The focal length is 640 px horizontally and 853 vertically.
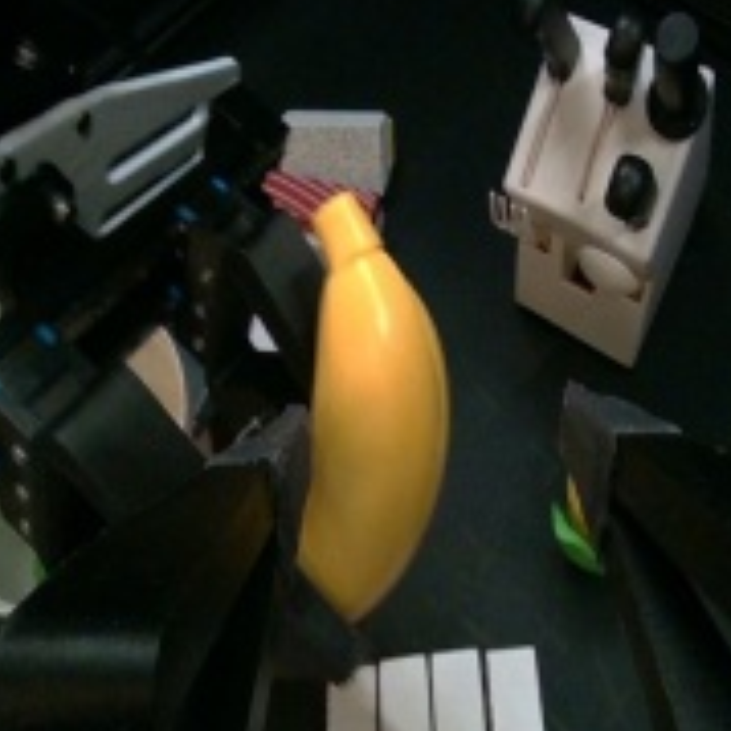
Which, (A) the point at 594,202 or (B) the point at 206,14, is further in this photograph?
(B) the point at 206,14

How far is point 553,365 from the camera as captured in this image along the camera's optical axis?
0.388 metres

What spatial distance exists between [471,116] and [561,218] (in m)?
0.195

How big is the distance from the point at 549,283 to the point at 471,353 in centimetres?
6.3

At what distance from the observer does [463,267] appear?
0.429 meters

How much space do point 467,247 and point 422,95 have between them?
11.8 cm

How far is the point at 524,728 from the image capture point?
0.949ft

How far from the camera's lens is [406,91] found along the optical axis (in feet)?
1.649

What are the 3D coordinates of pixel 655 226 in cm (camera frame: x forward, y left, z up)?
(28.1, -13.1, 4.7)

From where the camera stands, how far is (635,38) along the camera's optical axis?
24.0 centimetres

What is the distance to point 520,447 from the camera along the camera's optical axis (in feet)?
1.225

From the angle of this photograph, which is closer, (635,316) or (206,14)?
(635,316)

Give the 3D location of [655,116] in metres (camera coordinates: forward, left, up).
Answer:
(0.270, -0.126, 0.081)

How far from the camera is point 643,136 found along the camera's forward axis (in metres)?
0.282

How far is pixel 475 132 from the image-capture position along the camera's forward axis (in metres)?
0.469

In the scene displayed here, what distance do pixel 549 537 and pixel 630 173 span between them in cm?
16.9

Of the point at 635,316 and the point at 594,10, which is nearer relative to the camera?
the point at 635,316

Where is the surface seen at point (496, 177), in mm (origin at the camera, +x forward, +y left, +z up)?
(449, -93, 100)

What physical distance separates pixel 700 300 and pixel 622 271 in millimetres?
116

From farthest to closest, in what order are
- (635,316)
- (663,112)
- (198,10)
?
(198,10)
(635,316)
(663,112)

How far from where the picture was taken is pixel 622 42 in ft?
0.789

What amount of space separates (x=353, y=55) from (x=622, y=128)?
0.300 metres

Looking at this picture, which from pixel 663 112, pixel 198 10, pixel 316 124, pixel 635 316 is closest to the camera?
pixel 663 112
